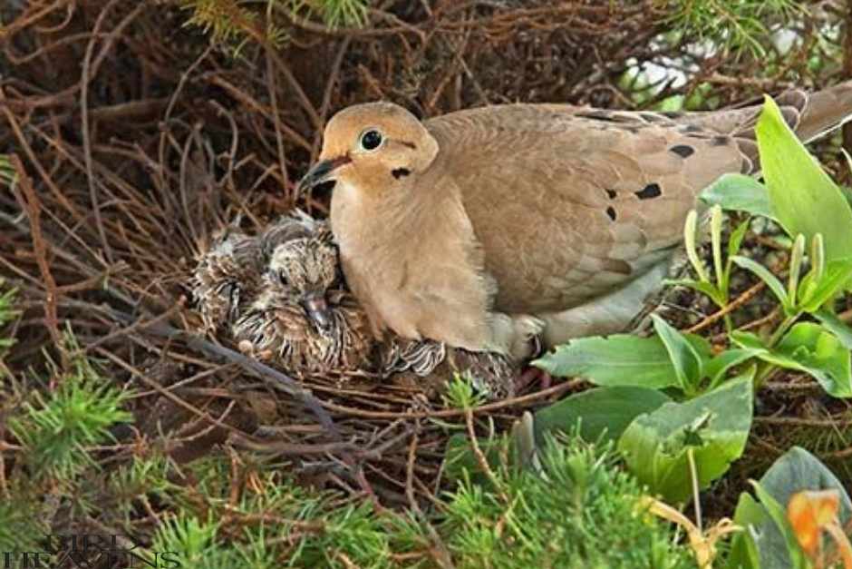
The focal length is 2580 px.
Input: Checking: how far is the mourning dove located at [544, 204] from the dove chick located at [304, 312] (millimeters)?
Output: 98 millimeters
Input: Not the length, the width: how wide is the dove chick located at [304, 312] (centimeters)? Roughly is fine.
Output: 5 centimeters
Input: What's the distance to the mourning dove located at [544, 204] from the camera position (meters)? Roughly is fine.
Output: 0.96 meters
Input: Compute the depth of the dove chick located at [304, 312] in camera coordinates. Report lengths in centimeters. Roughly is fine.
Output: 96 centimeters
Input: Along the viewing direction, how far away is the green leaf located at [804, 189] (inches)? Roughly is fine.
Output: 32 inches
